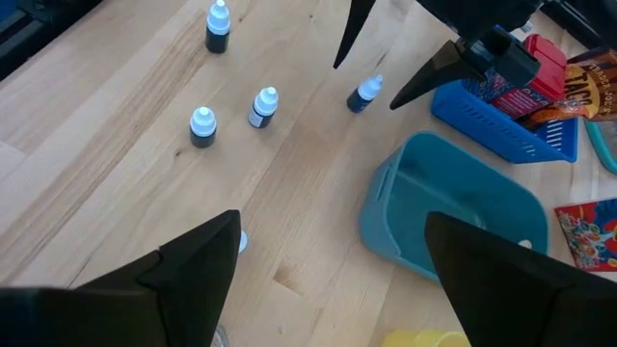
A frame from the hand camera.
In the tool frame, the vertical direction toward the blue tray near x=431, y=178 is down.
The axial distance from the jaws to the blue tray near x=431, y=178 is 182 mm.
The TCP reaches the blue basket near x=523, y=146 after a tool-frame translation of 211 mm to the right, 32 mm down and 212 mm forward.
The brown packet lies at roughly 309 mm from the camera.
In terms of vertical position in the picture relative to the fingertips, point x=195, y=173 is further up.
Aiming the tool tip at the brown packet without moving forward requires 269 mm to the right and 11 mm up.
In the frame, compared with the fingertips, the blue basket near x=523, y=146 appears higher.
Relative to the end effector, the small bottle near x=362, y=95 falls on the right.
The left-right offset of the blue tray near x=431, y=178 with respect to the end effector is 108 mm to the right.
